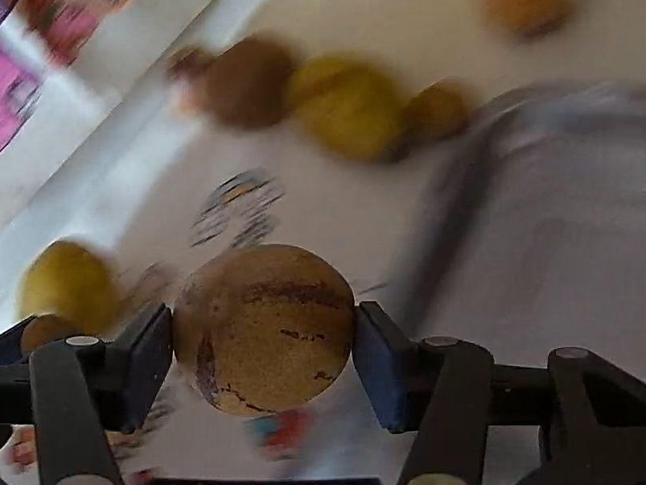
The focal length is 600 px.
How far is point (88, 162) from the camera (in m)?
0.431
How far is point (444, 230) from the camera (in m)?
0.246
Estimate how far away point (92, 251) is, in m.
0.328
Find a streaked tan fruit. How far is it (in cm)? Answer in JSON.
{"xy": [264, 328], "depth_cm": 12.3}
